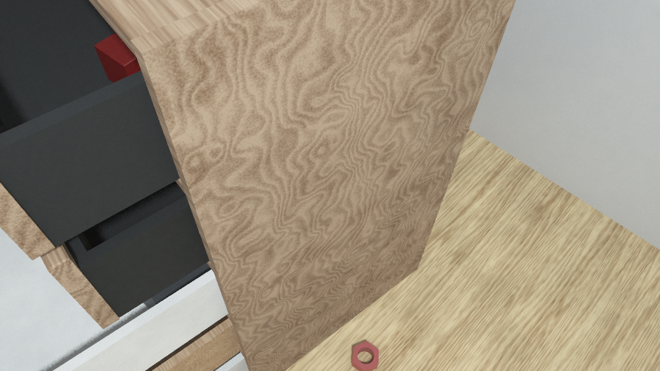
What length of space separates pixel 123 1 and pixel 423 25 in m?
0.18

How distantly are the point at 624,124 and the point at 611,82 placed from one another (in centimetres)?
6.2

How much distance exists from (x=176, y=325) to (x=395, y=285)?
14.65 inches

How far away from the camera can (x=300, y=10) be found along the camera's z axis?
246 millimetres

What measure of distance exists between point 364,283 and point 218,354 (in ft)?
0.62

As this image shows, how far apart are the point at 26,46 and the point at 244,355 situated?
342 mm

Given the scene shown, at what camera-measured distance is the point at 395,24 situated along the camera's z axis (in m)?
0.30

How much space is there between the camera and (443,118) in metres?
0.44

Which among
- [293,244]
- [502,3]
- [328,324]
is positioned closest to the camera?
[502,3]

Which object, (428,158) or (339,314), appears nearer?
(428,158)

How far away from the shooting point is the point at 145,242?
319 millimetres

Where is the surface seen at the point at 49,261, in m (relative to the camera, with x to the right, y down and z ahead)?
(-0.150, 0.041, 0.280)

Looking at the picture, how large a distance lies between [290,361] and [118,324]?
247 mm

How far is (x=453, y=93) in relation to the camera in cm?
41.8

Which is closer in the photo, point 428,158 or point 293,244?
point 293,244

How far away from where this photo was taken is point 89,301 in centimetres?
32.0

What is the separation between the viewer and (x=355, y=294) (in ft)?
2.06

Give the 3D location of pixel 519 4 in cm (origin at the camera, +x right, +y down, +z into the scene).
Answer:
(24.9, -23.7, 68.6)

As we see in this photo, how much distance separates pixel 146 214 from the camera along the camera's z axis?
1.319ft

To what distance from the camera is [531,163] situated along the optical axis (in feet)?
2.76

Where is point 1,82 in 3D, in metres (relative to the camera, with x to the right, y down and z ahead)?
(-0.211, -0.066, 0.335)

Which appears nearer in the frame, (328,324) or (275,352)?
(275,352)

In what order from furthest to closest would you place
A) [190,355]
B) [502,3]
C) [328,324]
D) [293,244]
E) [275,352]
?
[328,324] → [275,352] → [190,355] → [293,244] → [502,3]
